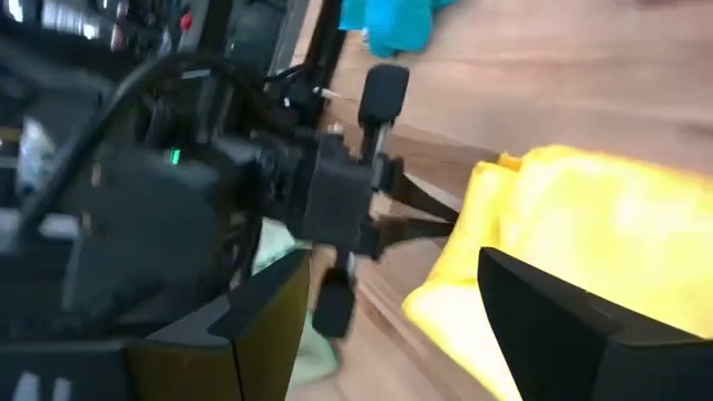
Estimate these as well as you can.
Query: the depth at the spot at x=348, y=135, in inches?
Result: 17.9 in
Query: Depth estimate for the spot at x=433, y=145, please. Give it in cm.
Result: 33.0 cm
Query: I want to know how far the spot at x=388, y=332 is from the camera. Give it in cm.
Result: 33.6 cm
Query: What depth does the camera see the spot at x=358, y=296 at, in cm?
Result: 38.3 cm
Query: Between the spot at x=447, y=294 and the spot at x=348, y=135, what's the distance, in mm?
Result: 278 mm
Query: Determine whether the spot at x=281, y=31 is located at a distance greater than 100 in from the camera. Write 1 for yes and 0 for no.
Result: 1
